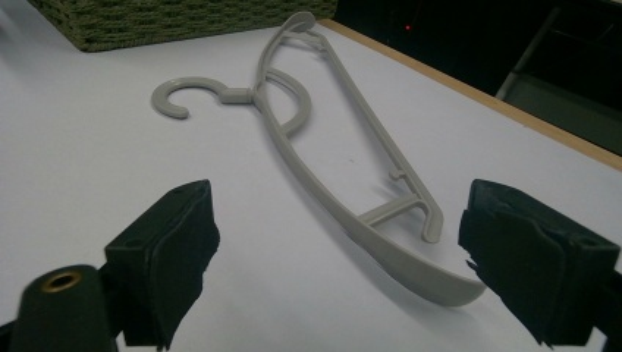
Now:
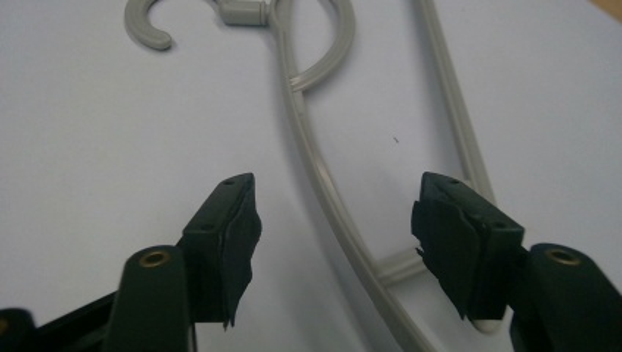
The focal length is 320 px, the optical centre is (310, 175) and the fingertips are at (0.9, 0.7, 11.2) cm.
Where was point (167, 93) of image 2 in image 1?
[191, 142]
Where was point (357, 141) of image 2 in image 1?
[327, 162]
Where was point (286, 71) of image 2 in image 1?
[273, 121]
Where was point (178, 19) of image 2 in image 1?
[189, 102]
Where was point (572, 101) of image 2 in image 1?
[457, 133]
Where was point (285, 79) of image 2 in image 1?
[273, 127]
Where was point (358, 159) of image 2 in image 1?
[331, 171]
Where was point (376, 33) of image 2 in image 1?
[324, 105]
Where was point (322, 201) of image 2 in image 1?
[313, 193]
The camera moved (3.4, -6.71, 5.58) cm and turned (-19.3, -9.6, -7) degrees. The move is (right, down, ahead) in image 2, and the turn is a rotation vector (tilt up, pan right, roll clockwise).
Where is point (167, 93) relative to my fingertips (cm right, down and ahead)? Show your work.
Match in image 1: (191, 142)
Lens distortion: small
Corrected for the turn = (191, 142) rotated by (19.3, 9.6, 7) degrees = (252, 17)
Disparity in x = 252 - 167 = 85 px
Pixels from centre = 252 - 310 = -58 px
Depth = (focal length × move right - pixels from centre × move ahead) / disparity = (320 × 3.4 - (-58) × 5.58) / 85 = (1088 - (-323.64)) / 85 = 1411.64 / 85 = 16.6 cm
Right of the camera = (x - centre x) × depth / focal length = (167 - 310) × 16.6 / 320 = -7.4 cm
Down from the camera = (y - centre y) × depth / focal length = (93 - 175) × 16.6 / 320 = -4.3 cm
Offset = (right, down, depth) - fingertips = (-7.4, -4.3, 16.6) - (0.9, 0.7, 11.2) = (-8.3, -5.0, 5.4) cm
Between the fingers? no
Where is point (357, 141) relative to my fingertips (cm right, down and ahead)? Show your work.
Match in image 1: (327, 162)
Lens distortion: small
Corrected for the turn = (327, 162) rotated by (19.3, 9.6, 7) degrees = (394, 52)
Disparity in y = 52 - 141 = -89 px
Pixels from centre = 52 - 175 = -123 px
Depth = (focal length × move down - pixels from centre × move ahead) / disparity = (320 × (-6.71) - (-123) × 5.58) / (-89) = (-2147.2 - (-686.34)) / (-89) = -1460.86 / (-89) = 16.4 cm
Right of the camera = (x - centre x) × depth / focal length = (357 - 310) × 16.4 / 320 = 2.4 cm
Down from the camera = (y - centre y) × depth / focal length = (141 - 175) × 16.4 / 320 = -1.7 cm
Offset = (right, down, depth) - fingertips = (2.4, -1.7, 16.4) - (0.9, 0.7, 11.2) = (1.5, -2.4, 5.2) cm
Between the fingers? no
